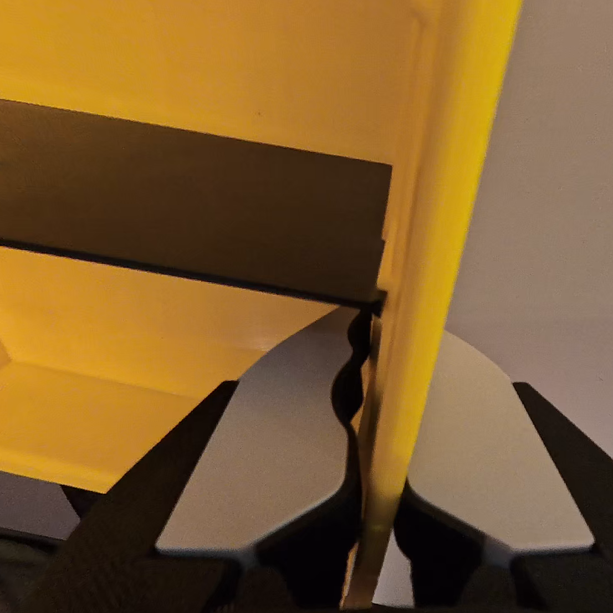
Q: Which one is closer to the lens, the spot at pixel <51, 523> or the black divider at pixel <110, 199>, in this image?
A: the black divider at pixel <110, 199>
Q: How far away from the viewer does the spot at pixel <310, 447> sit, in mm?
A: approximately 80 millimetres
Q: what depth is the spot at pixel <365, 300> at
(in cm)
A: approximately 8.3 centimetres
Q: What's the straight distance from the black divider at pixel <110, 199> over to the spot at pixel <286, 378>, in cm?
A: approximately 5.7 centimetres
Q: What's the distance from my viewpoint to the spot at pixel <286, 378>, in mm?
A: approximately 99 millimetres
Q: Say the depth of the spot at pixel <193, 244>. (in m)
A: approximately 0.098 metres
